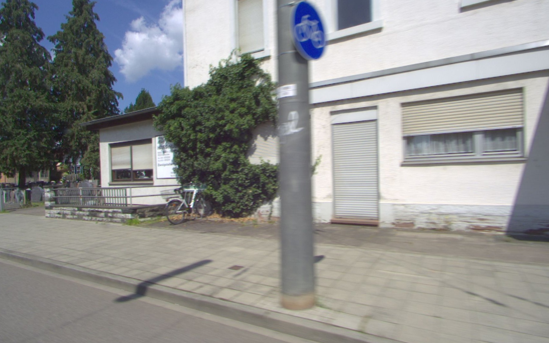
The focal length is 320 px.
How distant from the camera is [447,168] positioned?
684 cm

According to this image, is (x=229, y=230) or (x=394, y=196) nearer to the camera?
(x=394, y=196)

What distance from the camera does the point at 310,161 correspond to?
11.0ft

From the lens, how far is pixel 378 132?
24.8 feet

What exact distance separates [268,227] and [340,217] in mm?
1826

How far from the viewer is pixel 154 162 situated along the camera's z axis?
446 inches

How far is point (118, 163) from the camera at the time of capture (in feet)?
41.1

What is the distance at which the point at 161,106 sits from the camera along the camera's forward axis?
33.5 feet

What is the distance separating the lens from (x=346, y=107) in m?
7.88

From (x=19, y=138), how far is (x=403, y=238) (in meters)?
25.3

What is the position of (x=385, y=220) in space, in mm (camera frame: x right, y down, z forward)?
(2562, 1094, 7394)

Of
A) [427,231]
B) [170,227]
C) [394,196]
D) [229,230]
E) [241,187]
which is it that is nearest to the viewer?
[427,231]

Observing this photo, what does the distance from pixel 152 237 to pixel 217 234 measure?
4.86 feet

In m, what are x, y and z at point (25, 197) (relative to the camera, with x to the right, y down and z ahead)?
(-12.88, 1.29, 15.91)

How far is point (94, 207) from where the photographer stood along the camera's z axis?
9.93 metres

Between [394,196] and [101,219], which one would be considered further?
[101,219]

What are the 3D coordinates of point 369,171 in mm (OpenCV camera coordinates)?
(2282, 0, 7673)

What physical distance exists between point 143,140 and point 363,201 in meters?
8.31

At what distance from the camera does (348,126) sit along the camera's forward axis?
26.0 feet

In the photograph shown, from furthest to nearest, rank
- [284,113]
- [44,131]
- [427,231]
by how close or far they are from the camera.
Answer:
[44,131] → [427,231] → [284,113]

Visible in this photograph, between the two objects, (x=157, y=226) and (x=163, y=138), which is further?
(x=163, y=138)

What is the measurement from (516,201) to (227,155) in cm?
678

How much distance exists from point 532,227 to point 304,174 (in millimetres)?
5428
